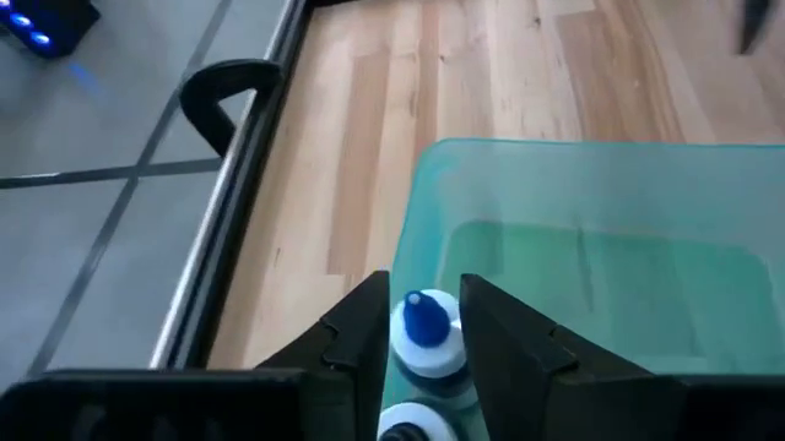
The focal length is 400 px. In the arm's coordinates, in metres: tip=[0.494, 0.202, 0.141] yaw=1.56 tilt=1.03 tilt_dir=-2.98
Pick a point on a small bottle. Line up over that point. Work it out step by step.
Small bottle: pixel (426, 336)
Where the gripper would land: (445, 323)
Error right in the picture ≈ -0.007 m
Error up in the picture ≈ -0.003 m
Picture right, in the arm's axes = (cos(yaw), sin(yaw)) = (cos(1.56), sin(1.56)) = (0.011, 1.000)
Picture up, in the arm's axes = (-sin(yaw), cos(yaw)) = (-1.000, 0.011)
Move = error right × picture right + error up × picture up = -0.007 × (0.011, 1.000) + (-0.003) × (-1.000, 0.011) = (0.003, -0.007) m
New position = tip + move = (0.494, 0.202) + (0.003, -0.007) = (0.497, 0.195) m
Distance to move = √(0.003² + (-0.007)²) = 0.008 m
Already lined up (within 0.02 m)? 0.008 < 0.02, so yes
